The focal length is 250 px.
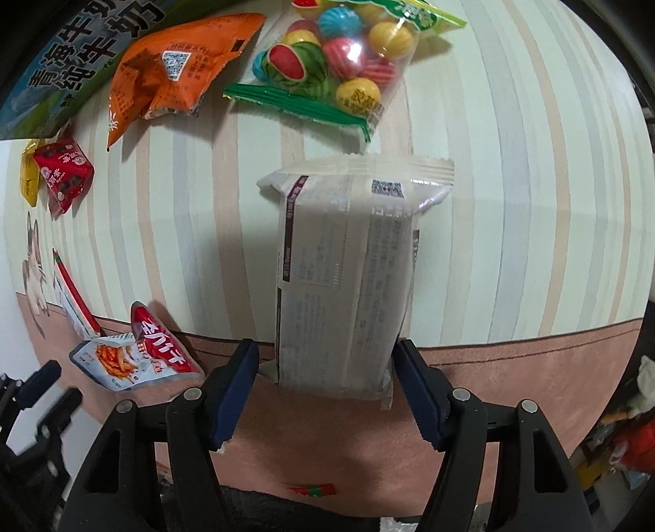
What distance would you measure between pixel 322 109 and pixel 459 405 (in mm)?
178

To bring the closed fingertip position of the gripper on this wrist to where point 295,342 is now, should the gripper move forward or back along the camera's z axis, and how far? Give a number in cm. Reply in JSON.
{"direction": "back", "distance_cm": 2.2}

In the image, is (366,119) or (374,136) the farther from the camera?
(374,136)

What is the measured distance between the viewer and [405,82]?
0.144m

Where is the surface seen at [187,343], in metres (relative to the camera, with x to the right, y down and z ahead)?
(-0.150, 0.072, 0.237)

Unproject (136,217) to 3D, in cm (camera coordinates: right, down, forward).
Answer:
(-20.3, -6.4, 20.9)

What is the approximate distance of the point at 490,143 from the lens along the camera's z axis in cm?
14.7

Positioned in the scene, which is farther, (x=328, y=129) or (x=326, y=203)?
(x=328, y=129)

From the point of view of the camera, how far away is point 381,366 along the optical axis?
10.4cm

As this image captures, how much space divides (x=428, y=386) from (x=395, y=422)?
0.196 metres

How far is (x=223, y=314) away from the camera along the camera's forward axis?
222 mm

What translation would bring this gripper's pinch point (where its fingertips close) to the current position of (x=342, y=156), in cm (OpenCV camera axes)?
(1.0, -12.1, 3.3)

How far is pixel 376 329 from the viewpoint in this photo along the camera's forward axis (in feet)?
0.330

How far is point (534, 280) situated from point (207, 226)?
0.297 meters

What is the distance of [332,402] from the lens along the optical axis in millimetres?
232

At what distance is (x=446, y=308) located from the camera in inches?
7.49

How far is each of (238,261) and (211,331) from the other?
0.082 meters

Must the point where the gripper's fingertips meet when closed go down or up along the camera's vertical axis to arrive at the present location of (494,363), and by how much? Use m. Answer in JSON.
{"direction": "down", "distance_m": 0.048}

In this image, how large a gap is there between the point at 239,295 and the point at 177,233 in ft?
0.286

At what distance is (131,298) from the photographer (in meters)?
0.238

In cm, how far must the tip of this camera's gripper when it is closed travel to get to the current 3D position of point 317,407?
14.6

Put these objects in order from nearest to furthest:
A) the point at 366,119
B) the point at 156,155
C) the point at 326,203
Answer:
1. the point at 326,203
2. the point at 366,119
3. the point at 156,155

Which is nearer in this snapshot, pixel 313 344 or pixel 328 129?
pixel 313 344

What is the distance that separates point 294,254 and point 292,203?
0.020m

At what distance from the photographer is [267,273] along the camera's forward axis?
0.205m

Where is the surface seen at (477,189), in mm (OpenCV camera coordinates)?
(116, -67, 160)

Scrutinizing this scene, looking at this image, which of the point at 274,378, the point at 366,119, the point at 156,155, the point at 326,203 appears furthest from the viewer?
the point at 156,155
